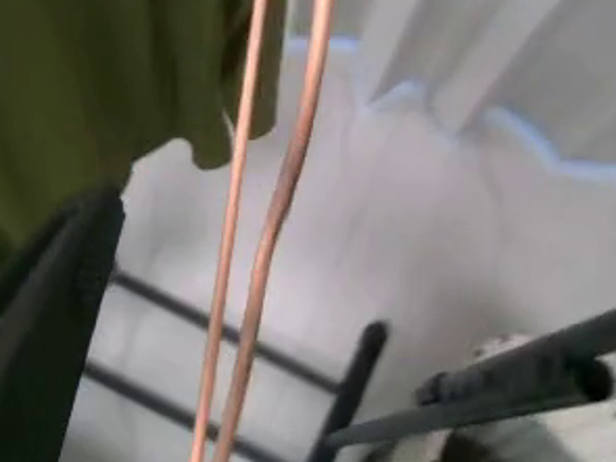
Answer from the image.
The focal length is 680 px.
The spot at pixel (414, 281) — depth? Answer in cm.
Close to 116.5 cm.
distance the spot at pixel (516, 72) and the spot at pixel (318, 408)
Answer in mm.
The distance is about 628 mm.
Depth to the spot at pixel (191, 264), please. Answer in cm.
111.7 cm, roughly.
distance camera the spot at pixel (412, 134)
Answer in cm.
Approximately 125.6 cm.
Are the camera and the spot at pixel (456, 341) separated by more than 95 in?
nope
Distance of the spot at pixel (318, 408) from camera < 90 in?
yep
